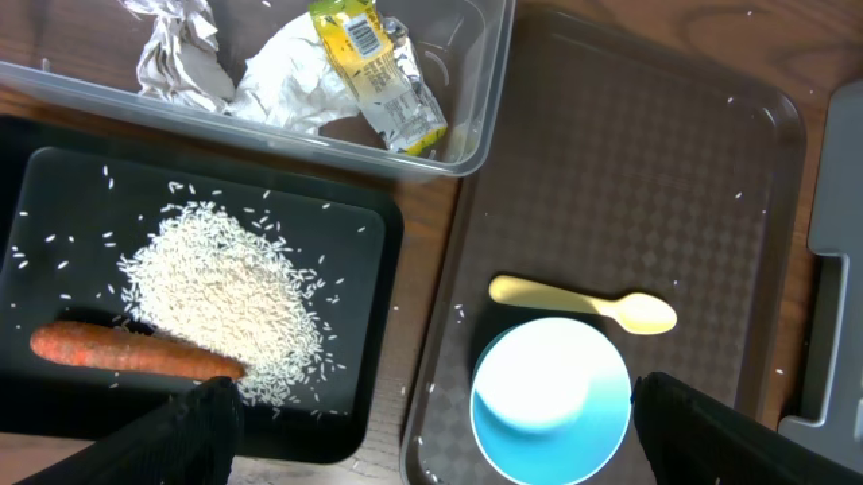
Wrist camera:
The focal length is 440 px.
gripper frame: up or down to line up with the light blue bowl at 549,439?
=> You'd move down.
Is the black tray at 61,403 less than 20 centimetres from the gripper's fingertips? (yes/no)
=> no
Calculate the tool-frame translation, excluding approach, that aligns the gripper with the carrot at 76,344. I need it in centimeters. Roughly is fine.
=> To center the carrot at 76,344 on the tool axis, the gripper moves 23 centimetres to the left and 11 centimetres down.
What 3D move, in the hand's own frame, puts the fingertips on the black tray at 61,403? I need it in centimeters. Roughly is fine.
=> Go 25 centimetres to the left, 16 centimetres down and 15 centimetres forward.
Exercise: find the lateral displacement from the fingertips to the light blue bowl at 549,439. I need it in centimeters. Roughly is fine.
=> Probably 9 centimetres to the right.
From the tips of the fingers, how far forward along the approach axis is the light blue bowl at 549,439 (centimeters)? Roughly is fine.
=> Something like 17 centimetres.
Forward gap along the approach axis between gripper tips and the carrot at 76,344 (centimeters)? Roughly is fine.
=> It's 15 centimetres.
